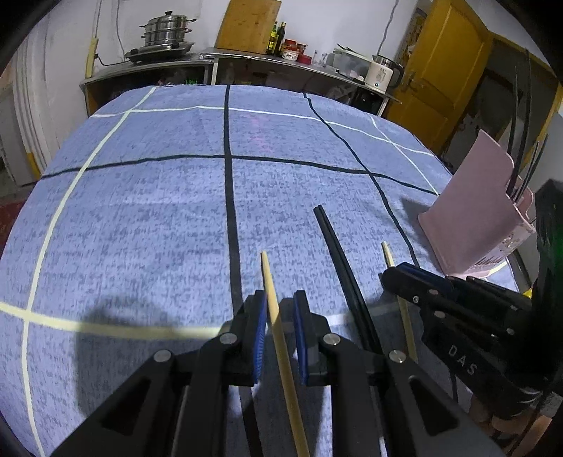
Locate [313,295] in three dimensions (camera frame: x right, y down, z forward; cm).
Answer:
(2.2, 3.4, 13.4)

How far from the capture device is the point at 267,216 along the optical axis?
164 millimetres

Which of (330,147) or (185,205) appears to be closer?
(185,205)

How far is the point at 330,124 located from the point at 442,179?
0.260 meters

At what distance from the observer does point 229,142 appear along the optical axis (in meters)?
0.215

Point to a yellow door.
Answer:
(447, 70)

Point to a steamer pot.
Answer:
(167, 31)

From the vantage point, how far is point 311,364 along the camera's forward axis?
0.222 feet

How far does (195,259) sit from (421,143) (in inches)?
23.90

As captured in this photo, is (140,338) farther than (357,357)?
Yes

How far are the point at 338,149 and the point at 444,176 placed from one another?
0.299 metres

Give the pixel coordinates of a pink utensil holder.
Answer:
[474,207]

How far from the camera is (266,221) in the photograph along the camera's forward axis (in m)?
0.161

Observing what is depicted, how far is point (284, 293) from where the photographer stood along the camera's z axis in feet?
0.432

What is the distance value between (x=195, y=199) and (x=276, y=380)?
0.137 meters

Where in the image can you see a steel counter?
(210,59)

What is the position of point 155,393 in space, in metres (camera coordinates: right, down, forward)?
(-0.038, 0.046, 0.046)

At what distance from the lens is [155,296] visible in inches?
4.27

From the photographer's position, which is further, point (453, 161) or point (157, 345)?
point (453, 161)

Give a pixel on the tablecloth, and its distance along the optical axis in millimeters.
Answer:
(158, 210), 143 millimeters

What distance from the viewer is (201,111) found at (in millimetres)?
257

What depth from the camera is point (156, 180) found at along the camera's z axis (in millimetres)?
159
